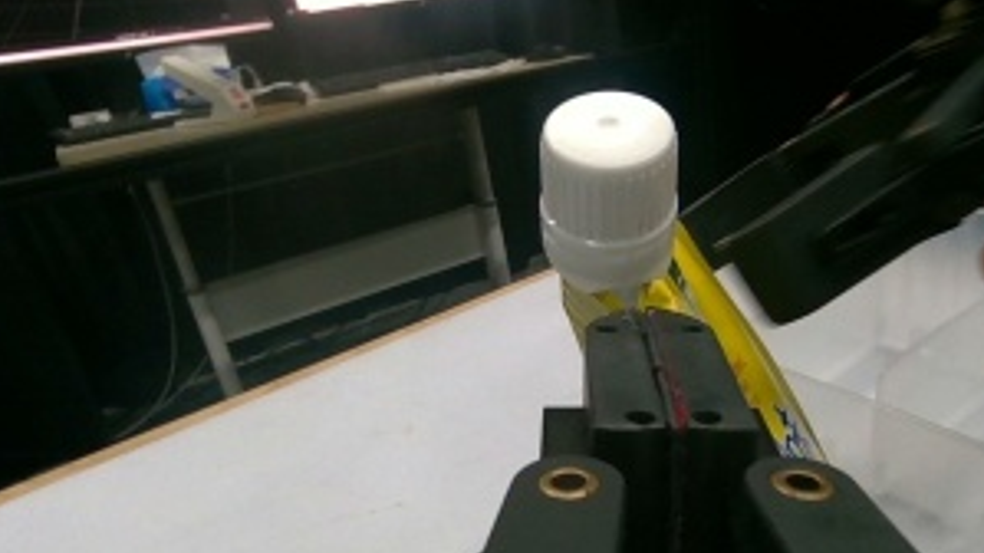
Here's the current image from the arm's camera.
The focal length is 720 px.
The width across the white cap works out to 2.2 centimeters.
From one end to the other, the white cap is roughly 3.3 centimeters.
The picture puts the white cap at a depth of 10.8 centimeters.
